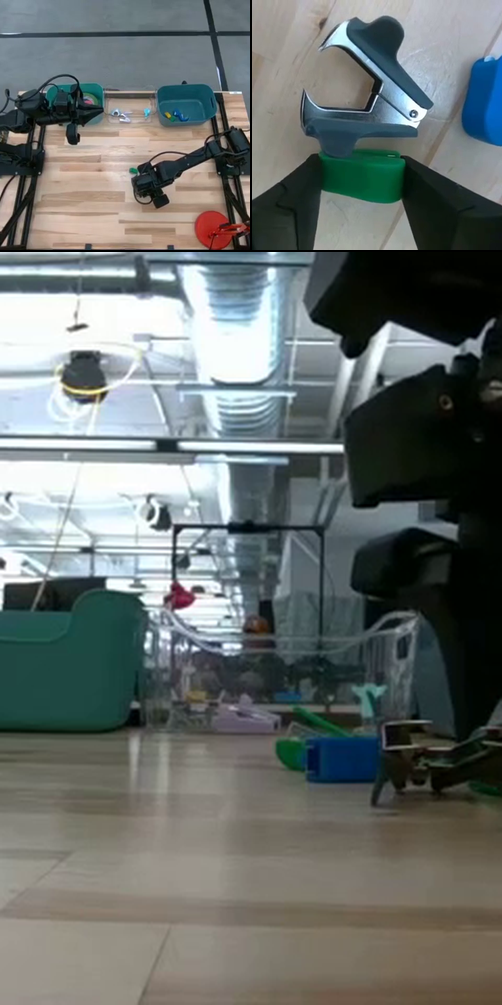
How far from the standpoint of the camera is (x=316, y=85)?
104mm

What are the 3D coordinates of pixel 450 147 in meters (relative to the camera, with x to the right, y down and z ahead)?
(0.037, 0.011, 0.121)

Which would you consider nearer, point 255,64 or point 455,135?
point 255,64

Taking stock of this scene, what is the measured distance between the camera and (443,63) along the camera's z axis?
0.113 metres

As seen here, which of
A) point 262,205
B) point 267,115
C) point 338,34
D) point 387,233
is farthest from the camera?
point 387,233

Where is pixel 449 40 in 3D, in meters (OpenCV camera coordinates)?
(0.033, -0.040, 0.112)

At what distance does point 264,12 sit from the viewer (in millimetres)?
95

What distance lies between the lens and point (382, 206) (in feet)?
0.394

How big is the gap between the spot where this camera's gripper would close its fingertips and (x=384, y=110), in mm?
30

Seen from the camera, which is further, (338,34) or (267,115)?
(267,115)

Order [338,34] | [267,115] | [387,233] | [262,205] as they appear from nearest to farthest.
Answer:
1. [262,205]
2. [338,34]
3. [267,115]
4. [387,233]

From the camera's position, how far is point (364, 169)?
9.3 centimetres

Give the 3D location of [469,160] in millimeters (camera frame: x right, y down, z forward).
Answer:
(47, 18, 124)

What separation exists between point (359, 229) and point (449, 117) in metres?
0.074

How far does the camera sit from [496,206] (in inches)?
2.60

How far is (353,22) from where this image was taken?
3.10 inches

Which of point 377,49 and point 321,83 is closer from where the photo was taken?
point 377,49

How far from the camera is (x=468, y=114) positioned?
0.373ft

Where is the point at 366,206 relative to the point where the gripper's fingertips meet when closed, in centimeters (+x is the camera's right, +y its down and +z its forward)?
(0.1, 2.4, 0.9)

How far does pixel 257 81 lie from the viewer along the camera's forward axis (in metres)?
0.099

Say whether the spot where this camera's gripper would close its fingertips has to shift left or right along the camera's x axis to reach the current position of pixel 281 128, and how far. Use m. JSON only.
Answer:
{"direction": "left", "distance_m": 0.039}

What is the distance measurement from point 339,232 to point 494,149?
0.092 m

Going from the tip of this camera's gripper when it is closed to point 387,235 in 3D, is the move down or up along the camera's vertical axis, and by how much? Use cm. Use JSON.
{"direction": "down", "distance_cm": 4.0}

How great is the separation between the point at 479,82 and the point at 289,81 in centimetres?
8.7

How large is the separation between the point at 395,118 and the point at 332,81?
35mm

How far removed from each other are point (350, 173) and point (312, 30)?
0.067m

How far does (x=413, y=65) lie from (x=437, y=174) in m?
0.053
